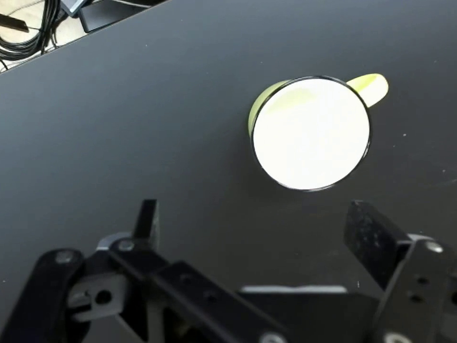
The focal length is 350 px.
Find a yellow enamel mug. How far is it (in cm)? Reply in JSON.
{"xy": [311, 135], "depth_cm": 28.7}
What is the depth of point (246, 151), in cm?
38.0
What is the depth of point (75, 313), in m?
0.106
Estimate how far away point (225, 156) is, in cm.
38.3
